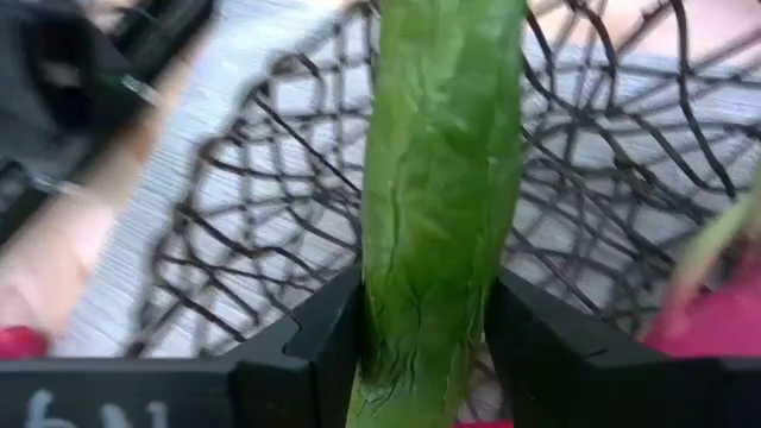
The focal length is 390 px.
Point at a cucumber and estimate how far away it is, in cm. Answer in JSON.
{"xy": [440, 189], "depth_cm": 7.5}
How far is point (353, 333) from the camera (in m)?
0.09
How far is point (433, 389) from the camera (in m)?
0.09
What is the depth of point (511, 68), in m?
0.07
